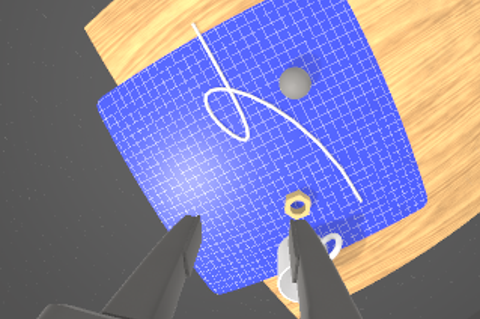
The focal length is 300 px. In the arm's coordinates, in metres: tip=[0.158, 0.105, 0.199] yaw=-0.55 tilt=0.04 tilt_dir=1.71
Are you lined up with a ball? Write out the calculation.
Ball: pixel (295, 83)
Where the gripper would land: (263, 129)
Offset right in the picture ≈ 0.043 m
Offset up in the picture ≈ 0.072 m
Picture right, in the arm's axes = (cos(yaw), sin(yaw)) = (cos(-0.55), sin(-0.55)) = (0.853, -0.523)
Picture up, in the arm's axes = (-sin(yaw), cos(yaw)) = (0.523, 0.853)
Move = offset right × picture right + offset up × picture up = 0.043 × (0.853, -0.523) + 0.072 × (0.523, 0.853) = (0.074, 0.039) m
Goal = tip + move = (0.158, 0.105) + (0.074, 0.039) = (0.232, 0.144) m
Length of the move = √(0.074² + 0.039²) = 0.084 m
Lined up (within 0.02 m)? 0.084 ≥ 0.02, so no
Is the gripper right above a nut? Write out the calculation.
Nut: pixel (297, 211)
Where the gripper would land: (263, 129)
Offset right in the picture ≈ 0.057 m
Offset up in the picture ≈ -0.132 m
Picture right, in the arm's axes = (cos(yaw), sin(yaw)) = (cos(-0.55), sin(-0.55)) = (0.853, -0.523)
Picture up, in the arm's axes = (-sin(yaw), cos(yaw)) = (0.523, 0.853)
Move = offset right × picture right + offset up × picture up = 0.057 × (0.853, -0.523) + (-0.132) × (0.523, 0.853) = (-0.020, -0.142) m
Goal = tip + move = (0.158, 0.105) + (-0.020, -0.142) = (0.138, -0.037) m
Length of the move = √((-0.020)² + (-0.142)²) = 0.143 m
Lined up (within 0.02 m)? 0.143 ≥ 0.02, so no
